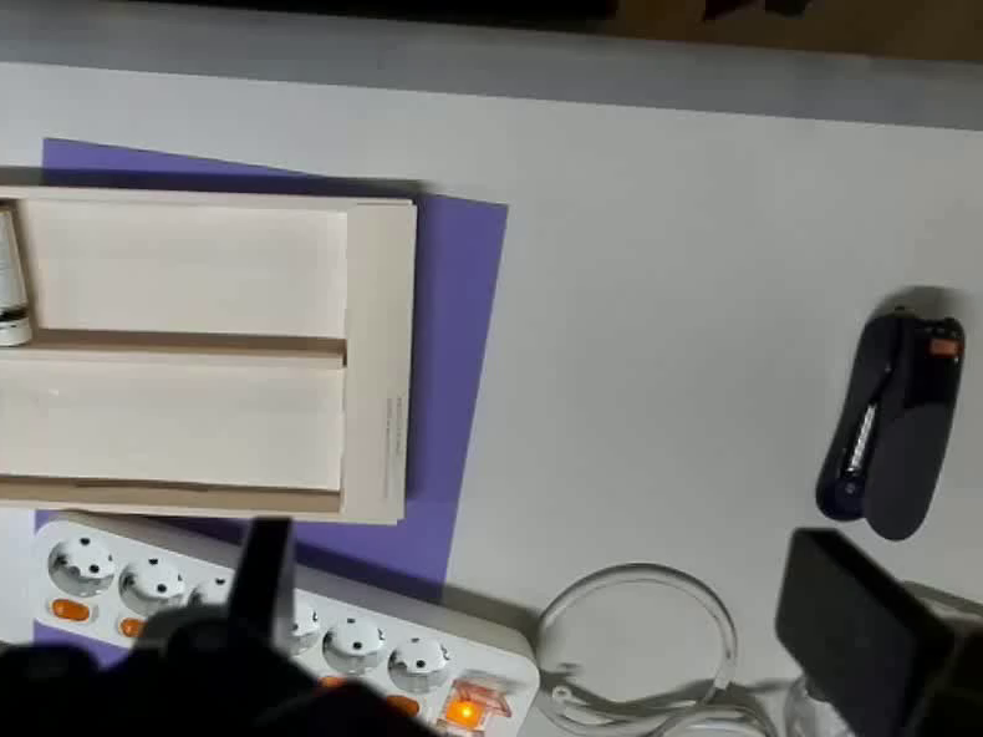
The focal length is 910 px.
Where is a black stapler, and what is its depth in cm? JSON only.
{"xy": [903, 423], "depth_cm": 51.3}
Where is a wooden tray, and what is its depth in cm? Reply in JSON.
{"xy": [378, 372], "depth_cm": 52.7}
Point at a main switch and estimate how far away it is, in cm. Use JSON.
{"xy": [467, 712], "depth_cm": 56.9}
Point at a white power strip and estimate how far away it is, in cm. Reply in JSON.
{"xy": [385, 628], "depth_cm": 55.1}
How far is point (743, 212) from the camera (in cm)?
51.2
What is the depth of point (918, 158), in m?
0.504
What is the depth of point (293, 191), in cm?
50.4
